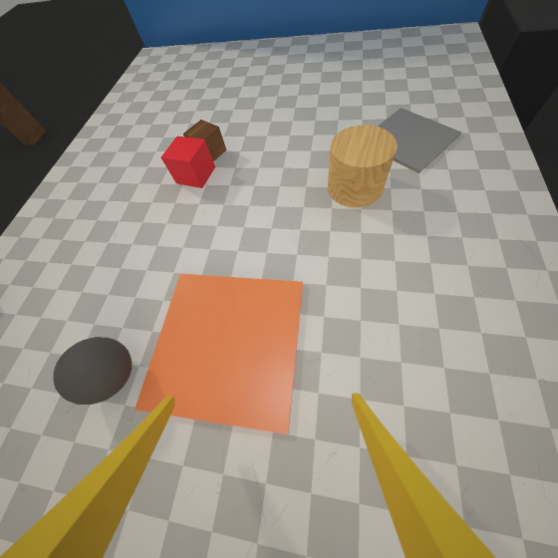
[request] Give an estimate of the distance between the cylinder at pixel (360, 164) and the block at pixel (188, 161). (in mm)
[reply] The distance is about 156 mm.
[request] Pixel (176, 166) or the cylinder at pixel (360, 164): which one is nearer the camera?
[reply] That would be the cylinder at pixel (360, 164).
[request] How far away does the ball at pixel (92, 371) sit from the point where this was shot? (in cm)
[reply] Its depth is about 15.6 cm.
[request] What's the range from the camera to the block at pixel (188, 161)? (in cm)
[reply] It's roughly 24.5 cm from the lens.
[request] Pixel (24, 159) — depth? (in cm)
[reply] Depth: 187.5 cm.
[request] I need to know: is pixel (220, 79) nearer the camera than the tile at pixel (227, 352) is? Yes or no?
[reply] no
